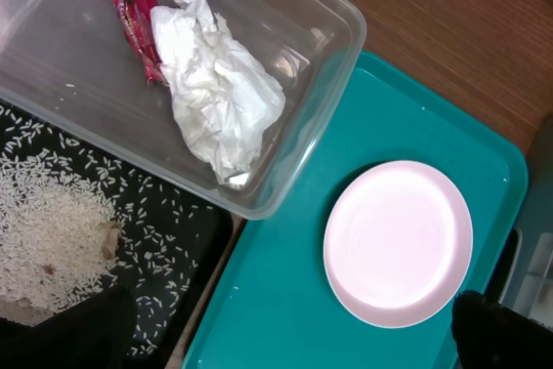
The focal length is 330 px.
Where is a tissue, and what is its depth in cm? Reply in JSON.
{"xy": [227, 95], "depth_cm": 30.1}
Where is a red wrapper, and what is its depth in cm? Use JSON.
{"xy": [136, 22], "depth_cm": 27.2}
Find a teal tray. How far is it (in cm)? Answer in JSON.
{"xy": [278, 323], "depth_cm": 35.9}
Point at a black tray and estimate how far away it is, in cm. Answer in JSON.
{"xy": [203, 231], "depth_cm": 33.6}
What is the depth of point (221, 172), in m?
0.307
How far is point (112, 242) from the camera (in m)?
0.311
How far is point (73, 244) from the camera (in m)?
0.305
